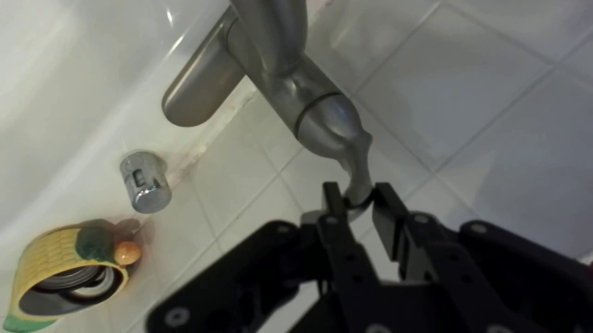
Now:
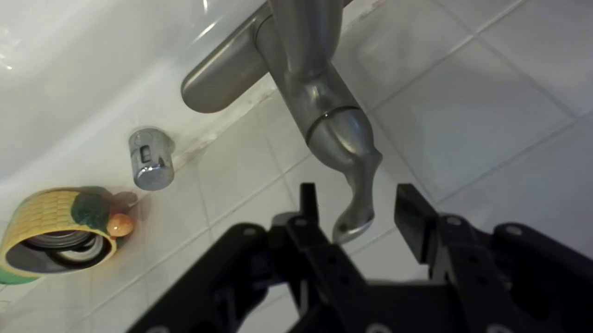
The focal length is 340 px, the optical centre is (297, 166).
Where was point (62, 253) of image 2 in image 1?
[75, 292]
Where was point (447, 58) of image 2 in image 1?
[418, 29]
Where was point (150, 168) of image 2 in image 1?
[146, 191]
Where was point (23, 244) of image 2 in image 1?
[34, 289]
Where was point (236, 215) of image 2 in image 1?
[240, 221]
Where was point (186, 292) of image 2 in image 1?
on the gripper
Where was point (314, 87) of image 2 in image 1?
[292, 80]
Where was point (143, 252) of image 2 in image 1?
[155, 275]
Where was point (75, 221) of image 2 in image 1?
[81, 257]
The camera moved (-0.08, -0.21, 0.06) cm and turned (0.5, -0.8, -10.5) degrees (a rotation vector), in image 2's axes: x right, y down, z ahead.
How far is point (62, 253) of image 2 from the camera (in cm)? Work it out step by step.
In image 1: (75, 292)
Lens distortion: small
Corrected for the turn = (75, 292) rotated by (-0.5, 0.8, 10.5) degrees = (62, 252)
Parallax in y = 252 − 253 = -1 px, too small to triangulate
Estimated depth ≈ 44.9 cm
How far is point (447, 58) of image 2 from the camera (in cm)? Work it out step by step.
In image 1: (418, 29)
Lens distortion: small
Corrected for the turn = (418, 29) rotated by (-0.5, 0.8, 10.5) degrees = (446, 56)
Parallax in y = 56 − 58 = -2 px, too small to triangulate
Estimated depth ≈ 30.4 cm
